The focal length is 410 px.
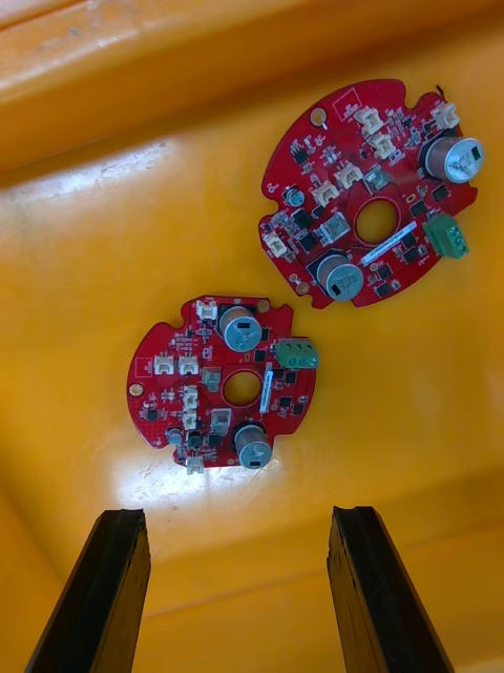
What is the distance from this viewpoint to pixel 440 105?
0.156 metres

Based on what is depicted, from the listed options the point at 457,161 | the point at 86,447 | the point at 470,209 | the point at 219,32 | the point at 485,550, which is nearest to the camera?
the point at 219,32

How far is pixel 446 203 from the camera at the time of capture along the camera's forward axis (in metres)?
0.176

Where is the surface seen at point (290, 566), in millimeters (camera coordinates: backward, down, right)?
(-252, 148, 30)

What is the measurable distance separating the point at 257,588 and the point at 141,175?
24.6 centimetres

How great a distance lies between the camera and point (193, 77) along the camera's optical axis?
0.129 metres

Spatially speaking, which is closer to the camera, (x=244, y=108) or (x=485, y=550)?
(x=244, y=108)

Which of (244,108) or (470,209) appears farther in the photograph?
(470,209)

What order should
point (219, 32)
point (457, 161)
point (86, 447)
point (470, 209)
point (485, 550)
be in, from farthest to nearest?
point (485, 550)
point (86, 447)
point (470, 209)
point (457, 161)
point (219, 32)

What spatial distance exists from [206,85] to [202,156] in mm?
32

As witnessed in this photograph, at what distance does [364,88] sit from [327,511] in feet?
0.704

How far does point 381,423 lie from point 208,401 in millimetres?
95

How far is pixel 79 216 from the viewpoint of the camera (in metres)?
0.175

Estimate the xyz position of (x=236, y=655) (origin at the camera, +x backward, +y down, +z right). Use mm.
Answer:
(-226, 182, -3)

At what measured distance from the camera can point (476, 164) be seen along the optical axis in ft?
0.502

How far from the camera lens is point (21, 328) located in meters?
0.192

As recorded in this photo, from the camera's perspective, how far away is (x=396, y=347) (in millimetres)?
206

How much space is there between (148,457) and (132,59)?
0.182 meters

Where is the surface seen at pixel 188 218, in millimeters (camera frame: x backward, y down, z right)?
(-178, -46, -23)

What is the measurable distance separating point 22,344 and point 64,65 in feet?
0.434

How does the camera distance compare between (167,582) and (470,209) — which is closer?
(470,209)

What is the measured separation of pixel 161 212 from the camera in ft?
0.579

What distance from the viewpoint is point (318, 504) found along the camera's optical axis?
23.7 cm
